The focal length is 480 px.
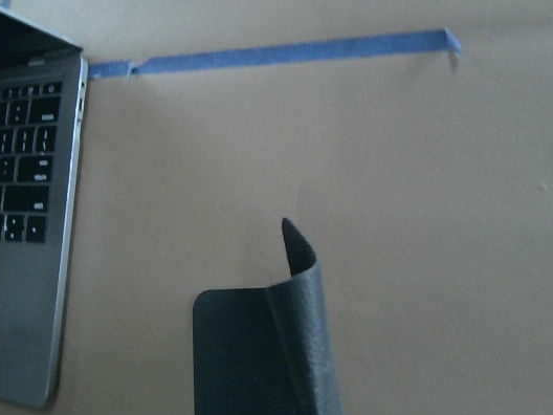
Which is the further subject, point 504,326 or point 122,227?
point 122,227

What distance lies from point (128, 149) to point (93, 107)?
0.133ft

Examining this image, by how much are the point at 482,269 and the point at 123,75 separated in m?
0.226

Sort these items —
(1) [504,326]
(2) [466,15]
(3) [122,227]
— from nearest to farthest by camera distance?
(1) [504,326]
(2) [466,15]
(3) [122,227]

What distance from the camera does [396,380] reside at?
0.208 m

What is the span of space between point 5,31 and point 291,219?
0.638 ft

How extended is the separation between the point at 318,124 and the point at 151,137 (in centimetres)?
10.1

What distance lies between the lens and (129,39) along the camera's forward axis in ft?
0.965

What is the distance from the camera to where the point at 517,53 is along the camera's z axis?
20.4 centimetres

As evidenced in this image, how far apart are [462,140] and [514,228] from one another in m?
0.043

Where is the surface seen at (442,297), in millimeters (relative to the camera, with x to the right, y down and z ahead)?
(70, 38, 205)

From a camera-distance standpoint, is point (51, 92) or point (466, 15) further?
point (51, 92)

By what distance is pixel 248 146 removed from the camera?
25.1cm

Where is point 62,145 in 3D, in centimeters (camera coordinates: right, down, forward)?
(-13.0, -3.8, 29.4)

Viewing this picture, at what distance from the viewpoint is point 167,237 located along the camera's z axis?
0.265 metres

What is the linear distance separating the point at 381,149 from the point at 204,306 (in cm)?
11.8

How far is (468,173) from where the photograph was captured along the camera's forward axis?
20.6cm

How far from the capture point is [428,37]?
0.220m

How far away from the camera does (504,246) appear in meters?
0.197

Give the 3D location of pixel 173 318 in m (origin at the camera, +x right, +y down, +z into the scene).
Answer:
(-0.055, 0.059, 0.258)

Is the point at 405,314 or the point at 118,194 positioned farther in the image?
the point at 118,194

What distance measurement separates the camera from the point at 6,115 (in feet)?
1.049

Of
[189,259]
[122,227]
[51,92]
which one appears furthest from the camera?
[51,92]
